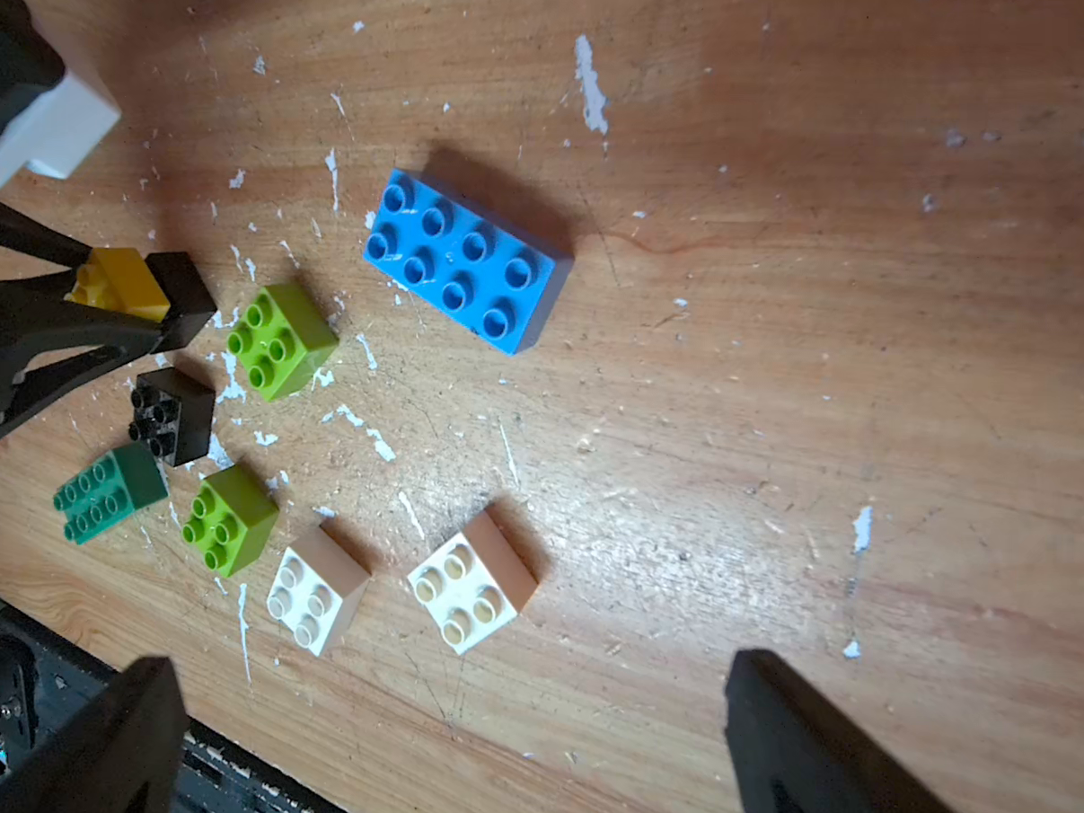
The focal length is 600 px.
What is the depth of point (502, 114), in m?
0.20
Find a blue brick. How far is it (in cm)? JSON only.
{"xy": [462, 262], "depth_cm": 19.1}
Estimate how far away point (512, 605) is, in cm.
20.1
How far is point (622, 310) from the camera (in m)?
0.19
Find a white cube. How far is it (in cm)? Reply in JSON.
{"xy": [473, 585], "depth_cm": 20.7}
